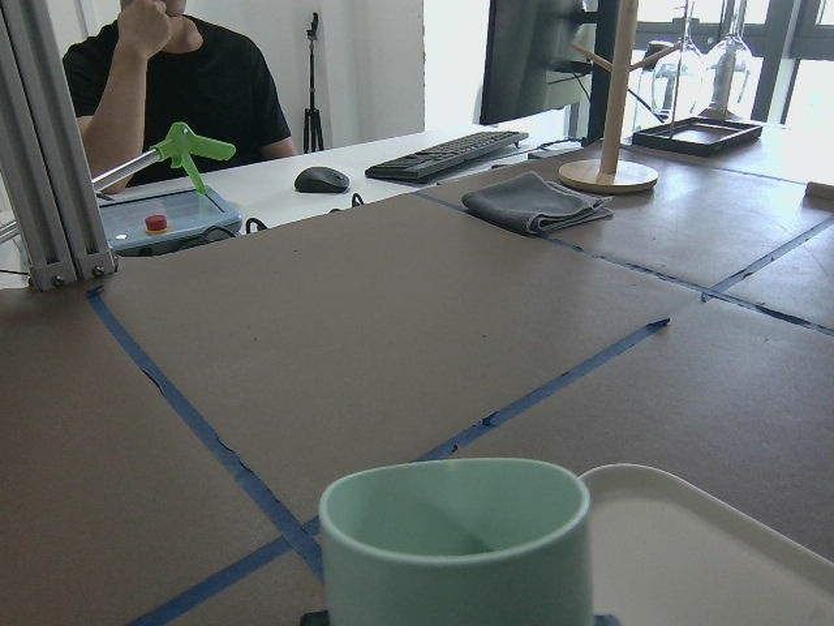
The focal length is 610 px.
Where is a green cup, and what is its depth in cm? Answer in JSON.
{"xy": [456, 541], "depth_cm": 17.2}
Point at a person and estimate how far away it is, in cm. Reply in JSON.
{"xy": [184, 78], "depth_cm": 131.7}
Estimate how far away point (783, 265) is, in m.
0.55
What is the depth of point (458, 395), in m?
0.38
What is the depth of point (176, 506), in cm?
30.2
